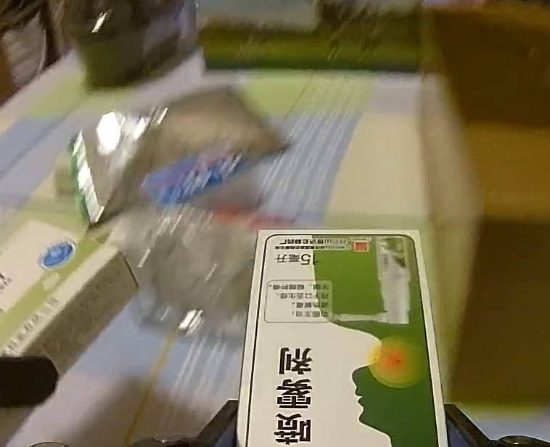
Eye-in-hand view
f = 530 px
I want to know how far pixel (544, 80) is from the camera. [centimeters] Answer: 46.9 cm
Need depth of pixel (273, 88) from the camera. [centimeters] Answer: 62.8 cm
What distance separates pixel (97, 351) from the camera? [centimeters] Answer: 33.2 cm
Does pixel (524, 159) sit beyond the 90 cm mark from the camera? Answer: No
